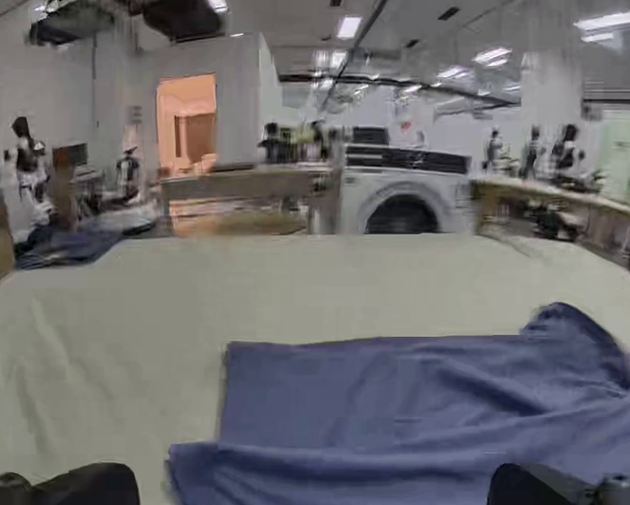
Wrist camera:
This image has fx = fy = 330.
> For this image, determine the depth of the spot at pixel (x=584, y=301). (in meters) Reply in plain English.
I'd say 0.557 m.
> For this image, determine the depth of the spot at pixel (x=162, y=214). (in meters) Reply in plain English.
I'd say 1.647 m.
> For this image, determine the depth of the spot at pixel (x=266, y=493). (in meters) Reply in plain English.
I'd say 0.202 m.
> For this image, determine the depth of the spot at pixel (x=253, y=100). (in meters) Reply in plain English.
I'd say 5.705 m.
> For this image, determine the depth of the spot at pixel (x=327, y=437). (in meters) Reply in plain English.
I'd say 0.259 m.
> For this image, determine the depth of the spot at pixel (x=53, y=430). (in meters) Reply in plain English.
I'd say 0.233 m.
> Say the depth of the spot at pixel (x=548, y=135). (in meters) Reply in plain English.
About 5.148 m.
